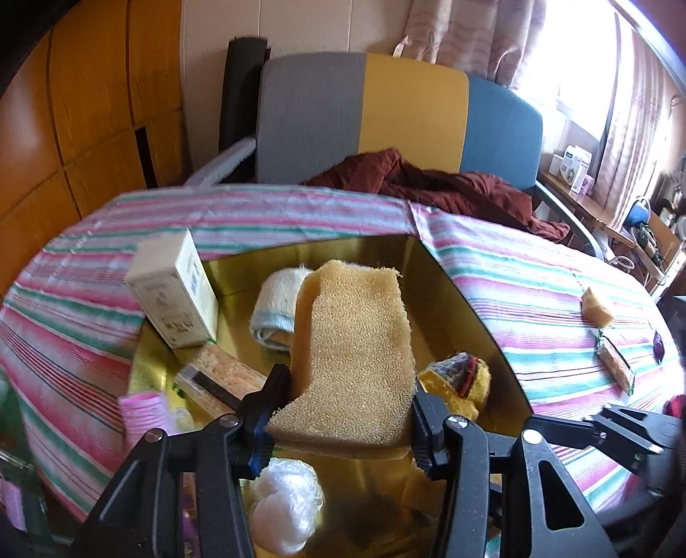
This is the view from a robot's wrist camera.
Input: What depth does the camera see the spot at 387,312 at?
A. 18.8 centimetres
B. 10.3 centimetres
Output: B
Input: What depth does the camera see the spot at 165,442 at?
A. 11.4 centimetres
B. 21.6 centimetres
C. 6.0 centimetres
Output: C
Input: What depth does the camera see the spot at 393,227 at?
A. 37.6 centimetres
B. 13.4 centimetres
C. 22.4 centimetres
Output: A
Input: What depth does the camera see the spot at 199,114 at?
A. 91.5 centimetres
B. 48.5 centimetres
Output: A
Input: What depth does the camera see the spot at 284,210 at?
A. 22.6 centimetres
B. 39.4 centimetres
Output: B
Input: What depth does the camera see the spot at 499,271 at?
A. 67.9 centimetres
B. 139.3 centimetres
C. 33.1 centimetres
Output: C
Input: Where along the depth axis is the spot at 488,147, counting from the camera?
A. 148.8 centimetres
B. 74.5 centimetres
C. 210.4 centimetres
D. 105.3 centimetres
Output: B
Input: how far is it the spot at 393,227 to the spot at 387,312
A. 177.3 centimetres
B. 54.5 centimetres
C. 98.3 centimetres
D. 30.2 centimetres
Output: D
